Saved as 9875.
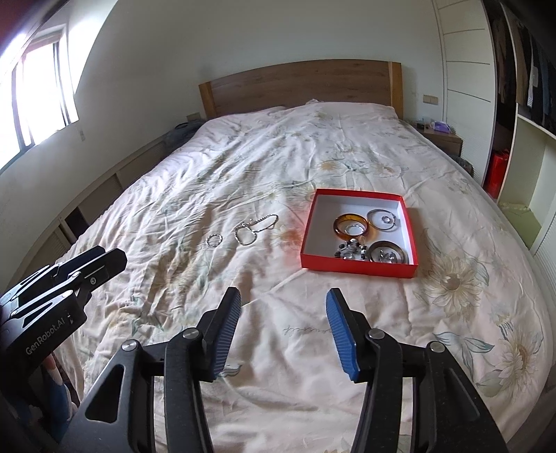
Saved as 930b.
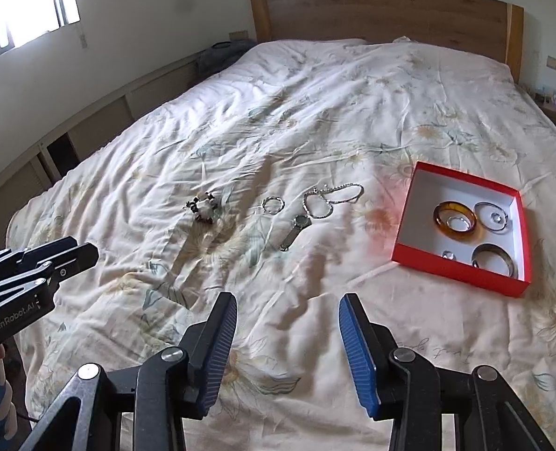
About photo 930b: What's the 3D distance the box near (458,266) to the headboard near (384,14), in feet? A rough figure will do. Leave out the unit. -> 6
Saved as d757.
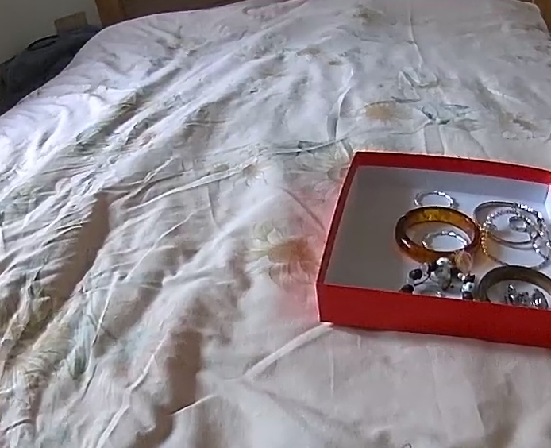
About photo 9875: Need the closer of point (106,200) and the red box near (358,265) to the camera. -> red box near (358,265)
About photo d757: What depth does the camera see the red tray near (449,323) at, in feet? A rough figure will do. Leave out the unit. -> 1
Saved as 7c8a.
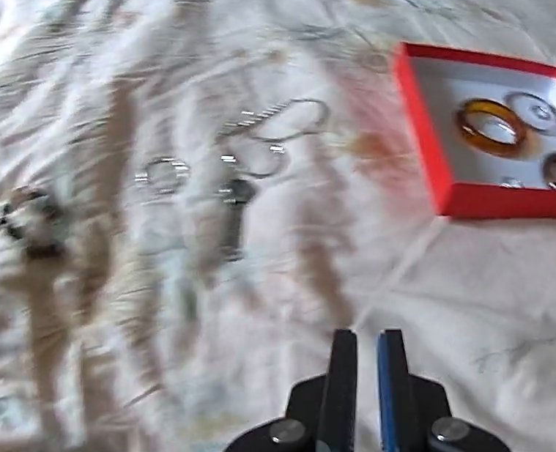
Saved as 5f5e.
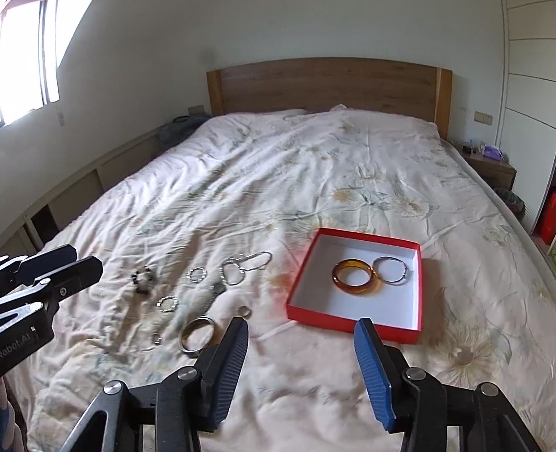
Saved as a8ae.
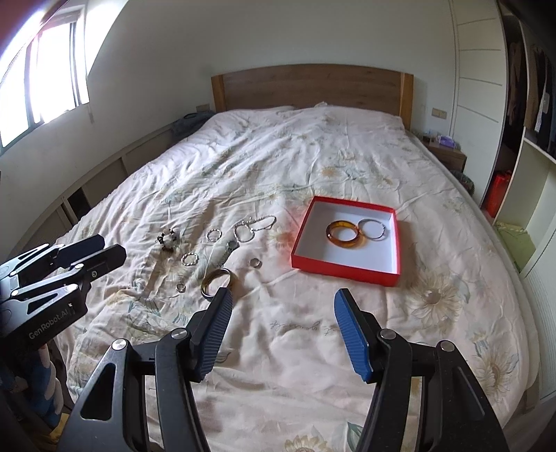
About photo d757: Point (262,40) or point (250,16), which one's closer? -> point (262,40)
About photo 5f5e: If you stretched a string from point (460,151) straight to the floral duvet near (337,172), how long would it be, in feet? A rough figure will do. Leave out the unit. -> 4
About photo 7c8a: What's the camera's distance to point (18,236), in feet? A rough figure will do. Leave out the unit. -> 1
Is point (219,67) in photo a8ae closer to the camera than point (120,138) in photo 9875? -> no
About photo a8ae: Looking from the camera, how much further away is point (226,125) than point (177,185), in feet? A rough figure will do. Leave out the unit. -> 2
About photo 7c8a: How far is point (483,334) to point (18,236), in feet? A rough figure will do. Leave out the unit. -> 1
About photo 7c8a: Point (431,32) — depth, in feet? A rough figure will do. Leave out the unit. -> 2
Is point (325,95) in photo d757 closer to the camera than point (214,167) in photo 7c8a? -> no
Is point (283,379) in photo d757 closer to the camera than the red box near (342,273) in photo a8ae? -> yes
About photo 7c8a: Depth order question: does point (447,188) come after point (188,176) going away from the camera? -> no
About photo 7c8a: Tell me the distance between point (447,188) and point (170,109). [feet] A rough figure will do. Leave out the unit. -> 1
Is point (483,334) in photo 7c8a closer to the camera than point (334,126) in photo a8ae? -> yes
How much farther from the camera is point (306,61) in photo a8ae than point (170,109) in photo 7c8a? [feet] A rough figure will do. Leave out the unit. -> 3
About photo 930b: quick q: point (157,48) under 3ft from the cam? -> no
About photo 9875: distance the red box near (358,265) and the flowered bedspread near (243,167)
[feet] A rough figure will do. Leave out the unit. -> 2
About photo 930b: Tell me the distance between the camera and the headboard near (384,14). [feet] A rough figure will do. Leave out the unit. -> 4
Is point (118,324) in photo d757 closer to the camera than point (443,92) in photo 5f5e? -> yes
